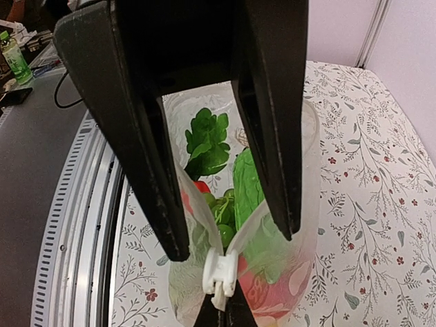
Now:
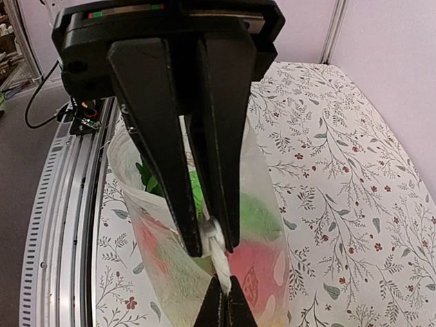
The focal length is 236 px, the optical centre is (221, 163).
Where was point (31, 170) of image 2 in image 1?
[57, 150]
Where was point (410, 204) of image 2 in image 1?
[434, 221]
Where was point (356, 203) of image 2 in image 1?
[384, 214]
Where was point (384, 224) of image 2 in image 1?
[408, 238]
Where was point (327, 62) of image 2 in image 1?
[363, 67]
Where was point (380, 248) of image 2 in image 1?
[402, 262]
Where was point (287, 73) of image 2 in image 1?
[324, 74]
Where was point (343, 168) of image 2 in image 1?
[374, 177]
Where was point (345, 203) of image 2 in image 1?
[373, 213]
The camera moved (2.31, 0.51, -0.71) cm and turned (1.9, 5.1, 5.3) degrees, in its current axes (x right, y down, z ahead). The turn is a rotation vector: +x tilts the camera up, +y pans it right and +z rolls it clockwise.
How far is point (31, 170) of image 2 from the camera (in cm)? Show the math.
Same point in image 1: (57, 150)
Lens distortion: too large to triangulate
Depth by eye: about 40.6 cm
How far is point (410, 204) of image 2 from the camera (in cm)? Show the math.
Same point in image 1: (434, 221)
Lens distortion: too large to triangulate
Depth by eye: about 38.7 cm
